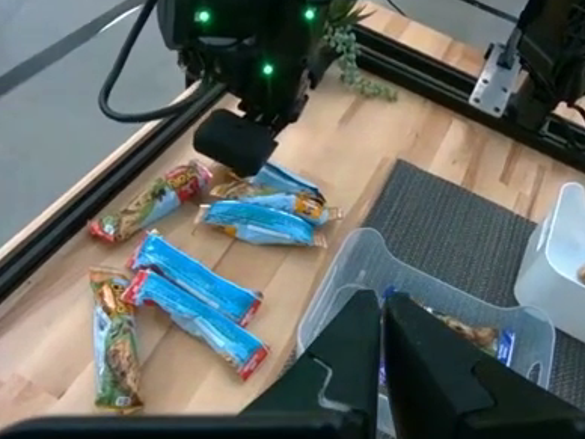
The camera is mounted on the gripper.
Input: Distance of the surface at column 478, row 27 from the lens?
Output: 98.0 in
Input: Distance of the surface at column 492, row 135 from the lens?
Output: 26.0 in
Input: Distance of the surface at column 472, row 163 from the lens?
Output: 24.4 in
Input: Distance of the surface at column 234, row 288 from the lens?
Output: 17.7 in
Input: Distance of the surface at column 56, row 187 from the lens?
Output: 60.4 in
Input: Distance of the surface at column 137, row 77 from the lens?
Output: 74.0 in
